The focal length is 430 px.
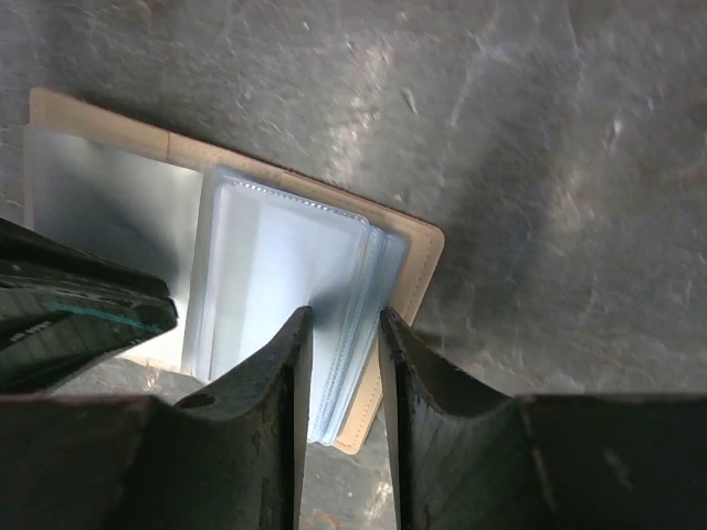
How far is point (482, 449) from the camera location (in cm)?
4.5

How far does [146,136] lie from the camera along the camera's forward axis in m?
0.158

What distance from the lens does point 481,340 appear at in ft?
0.483

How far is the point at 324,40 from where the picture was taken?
129mm

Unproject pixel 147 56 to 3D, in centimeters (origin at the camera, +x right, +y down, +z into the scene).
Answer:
(-7.1, -7.3, 14.9)

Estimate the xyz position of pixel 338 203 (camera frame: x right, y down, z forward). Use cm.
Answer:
(-0.4, -2.1, 14.5)

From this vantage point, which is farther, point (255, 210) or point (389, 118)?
point (255, 210)

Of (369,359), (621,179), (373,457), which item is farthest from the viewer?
(373,457)

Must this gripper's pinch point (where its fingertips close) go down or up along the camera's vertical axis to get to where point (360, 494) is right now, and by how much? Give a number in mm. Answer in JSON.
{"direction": "down", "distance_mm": 84}

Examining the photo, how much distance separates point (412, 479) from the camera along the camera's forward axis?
0.074 meters

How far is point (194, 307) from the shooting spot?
0.175m

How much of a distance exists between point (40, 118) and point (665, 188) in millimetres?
219

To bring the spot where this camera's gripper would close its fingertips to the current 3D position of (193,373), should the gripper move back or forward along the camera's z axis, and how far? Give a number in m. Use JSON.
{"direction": "forward", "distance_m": 0.041}

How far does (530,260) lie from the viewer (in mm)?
132

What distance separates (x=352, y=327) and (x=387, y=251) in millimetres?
32

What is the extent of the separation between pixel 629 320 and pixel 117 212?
18.3 cm

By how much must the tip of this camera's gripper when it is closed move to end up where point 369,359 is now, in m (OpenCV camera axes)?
(0.009, 0.017, 0.012)

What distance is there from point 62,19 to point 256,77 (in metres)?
0.080

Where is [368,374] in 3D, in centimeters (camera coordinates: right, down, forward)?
(0.6, 4.1, 16.5)

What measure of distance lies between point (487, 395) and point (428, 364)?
2.0cm

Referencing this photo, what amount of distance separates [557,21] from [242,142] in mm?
101

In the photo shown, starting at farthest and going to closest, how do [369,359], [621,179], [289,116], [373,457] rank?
1. [373,457]
2. [369,359]
3. [289,116]
4. [621,179]

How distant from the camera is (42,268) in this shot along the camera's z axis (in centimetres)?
13.0

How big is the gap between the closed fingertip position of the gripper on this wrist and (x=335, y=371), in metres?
0.026

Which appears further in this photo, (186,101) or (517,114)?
(186,101)

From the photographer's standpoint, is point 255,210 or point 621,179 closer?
point 621,179

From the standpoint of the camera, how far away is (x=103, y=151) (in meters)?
0.161
